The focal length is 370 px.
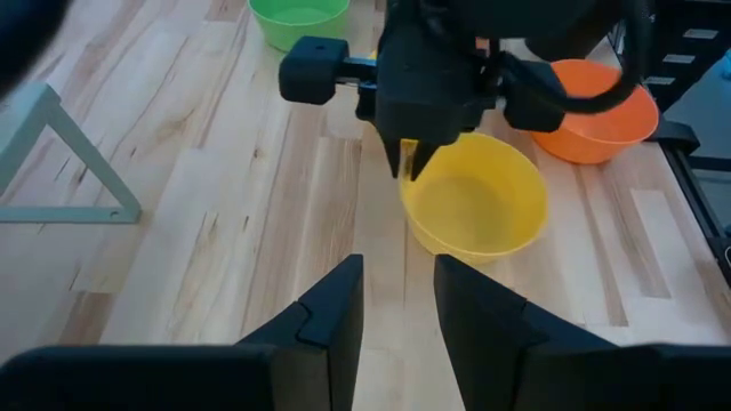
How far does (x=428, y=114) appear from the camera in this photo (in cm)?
18.6

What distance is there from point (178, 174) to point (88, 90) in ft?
0.55

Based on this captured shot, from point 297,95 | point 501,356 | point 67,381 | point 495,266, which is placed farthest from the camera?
point 495,266

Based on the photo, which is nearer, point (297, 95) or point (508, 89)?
point (508, 89)

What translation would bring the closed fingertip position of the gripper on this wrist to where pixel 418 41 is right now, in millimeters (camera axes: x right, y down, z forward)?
(17, -108, 86)

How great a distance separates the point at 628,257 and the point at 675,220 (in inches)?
2.85

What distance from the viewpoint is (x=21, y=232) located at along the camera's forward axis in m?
0.31

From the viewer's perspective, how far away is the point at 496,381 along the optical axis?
68mm

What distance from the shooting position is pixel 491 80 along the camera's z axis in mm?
211

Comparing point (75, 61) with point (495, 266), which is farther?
point (75, 61)

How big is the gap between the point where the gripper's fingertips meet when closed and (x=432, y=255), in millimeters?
210

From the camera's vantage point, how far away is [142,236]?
0.31 meters

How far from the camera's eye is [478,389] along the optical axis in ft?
0.25

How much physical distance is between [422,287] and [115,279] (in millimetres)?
243

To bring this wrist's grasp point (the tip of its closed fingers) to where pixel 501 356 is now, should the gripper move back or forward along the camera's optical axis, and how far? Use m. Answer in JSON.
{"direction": "back", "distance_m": 0.044}

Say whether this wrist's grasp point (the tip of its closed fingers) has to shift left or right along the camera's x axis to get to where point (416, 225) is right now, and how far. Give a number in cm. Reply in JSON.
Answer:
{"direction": "right", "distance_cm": 2.8}

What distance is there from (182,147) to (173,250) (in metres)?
0.11

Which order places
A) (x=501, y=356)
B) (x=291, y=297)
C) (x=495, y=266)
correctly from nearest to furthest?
(x=501, y=356)
(x=291, y=297)
(x=495, y=266)

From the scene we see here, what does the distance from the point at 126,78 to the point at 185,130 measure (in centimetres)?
11.6

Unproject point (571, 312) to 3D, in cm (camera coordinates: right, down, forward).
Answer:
(16.2, 8.2, 29.2)

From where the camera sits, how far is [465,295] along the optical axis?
81 millimetres

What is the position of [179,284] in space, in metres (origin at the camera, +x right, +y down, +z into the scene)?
(-0.148, 0.059, 0.289)

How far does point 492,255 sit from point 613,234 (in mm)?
141

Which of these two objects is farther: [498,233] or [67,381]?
[498,233]

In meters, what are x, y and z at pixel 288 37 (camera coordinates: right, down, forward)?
(-0.092, -0.198, 0.424)

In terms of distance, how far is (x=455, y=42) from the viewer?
7.68 inches

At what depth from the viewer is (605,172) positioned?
0.37 meters
